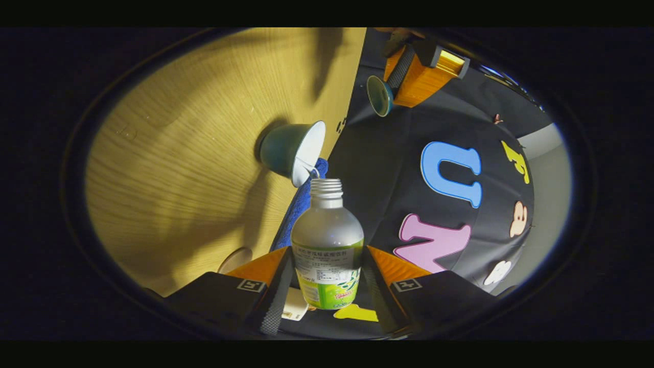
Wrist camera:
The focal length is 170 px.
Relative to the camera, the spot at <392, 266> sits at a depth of 9.5 centimeters.
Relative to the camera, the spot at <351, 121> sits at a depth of 56.4 centimeters.
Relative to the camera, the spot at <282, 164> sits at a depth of 11.7 centimeters.
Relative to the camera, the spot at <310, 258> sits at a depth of 10.9 centimeters.
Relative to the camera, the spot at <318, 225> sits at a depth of 11.3 centimeters.
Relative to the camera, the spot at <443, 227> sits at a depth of 43.3 centimeters.
